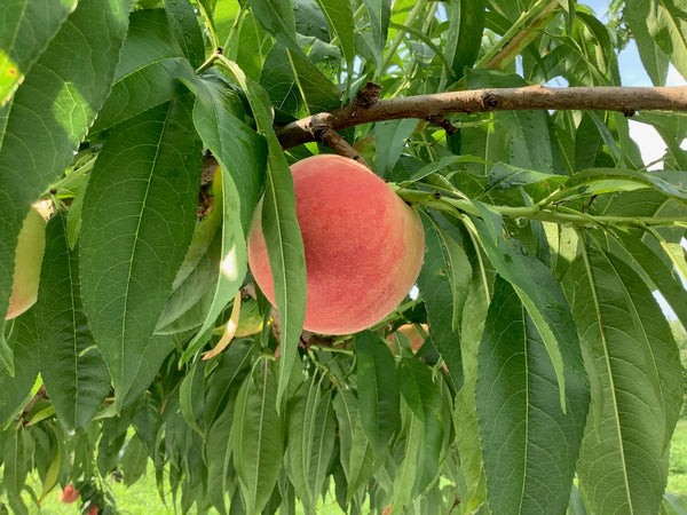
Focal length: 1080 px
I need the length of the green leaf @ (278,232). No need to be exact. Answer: around 13 centimeters
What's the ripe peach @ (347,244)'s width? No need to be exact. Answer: Looks like 8 centimeters.
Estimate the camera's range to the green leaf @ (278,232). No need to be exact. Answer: 40 centimeters or so.
